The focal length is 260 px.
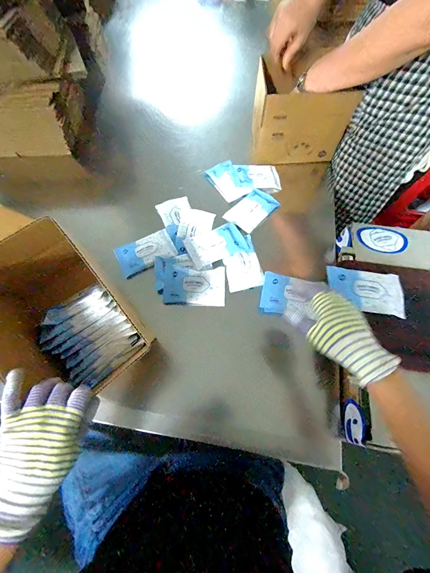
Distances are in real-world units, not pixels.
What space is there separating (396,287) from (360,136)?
0.406 metres

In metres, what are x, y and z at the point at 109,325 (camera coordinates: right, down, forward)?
(-0.188, 0.070, 0.459)

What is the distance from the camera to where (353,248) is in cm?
55.4

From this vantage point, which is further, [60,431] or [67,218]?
[67,218]

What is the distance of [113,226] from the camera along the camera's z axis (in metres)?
0.749

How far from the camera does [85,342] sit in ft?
1.479

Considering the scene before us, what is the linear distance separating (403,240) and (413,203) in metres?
1.364

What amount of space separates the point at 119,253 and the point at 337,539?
30.92 inches

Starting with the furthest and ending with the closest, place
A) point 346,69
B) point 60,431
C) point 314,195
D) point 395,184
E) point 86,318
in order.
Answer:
point 314,195 > point 395,184 > point 346,69 > point 86,318 > point 60,431

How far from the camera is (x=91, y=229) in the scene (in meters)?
0.721

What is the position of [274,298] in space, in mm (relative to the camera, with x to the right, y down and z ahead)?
(127, 27, 552)

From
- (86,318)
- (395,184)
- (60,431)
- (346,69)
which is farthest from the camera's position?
(395,184)

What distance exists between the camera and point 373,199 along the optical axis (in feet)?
2.293

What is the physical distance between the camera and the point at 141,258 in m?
0.623

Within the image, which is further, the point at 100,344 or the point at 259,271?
the point at 259,271

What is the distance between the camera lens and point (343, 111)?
2.215ft

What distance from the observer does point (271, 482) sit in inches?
17.89

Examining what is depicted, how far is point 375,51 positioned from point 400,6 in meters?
0.061

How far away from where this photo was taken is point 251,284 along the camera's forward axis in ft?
1.931

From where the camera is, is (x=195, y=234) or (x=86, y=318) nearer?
(x=86, y=318)

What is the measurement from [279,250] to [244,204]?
0.339m

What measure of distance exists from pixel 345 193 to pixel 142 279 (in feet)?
2.012

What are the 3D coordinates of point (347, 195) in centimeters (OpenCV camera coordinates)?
(37.8, -25.9, 73.5)
